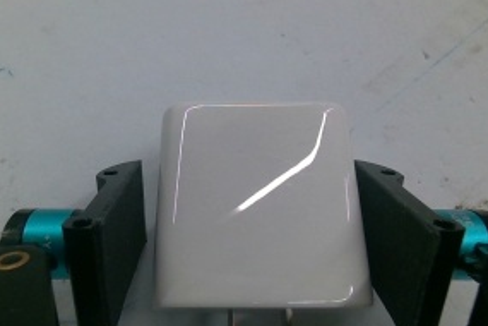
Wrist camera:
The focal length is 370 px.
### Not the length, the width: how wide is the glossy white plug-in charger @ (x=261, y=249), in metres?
around 0.041m

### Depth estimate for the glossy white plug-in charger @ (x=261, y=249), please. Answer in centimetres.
around 7.1cm

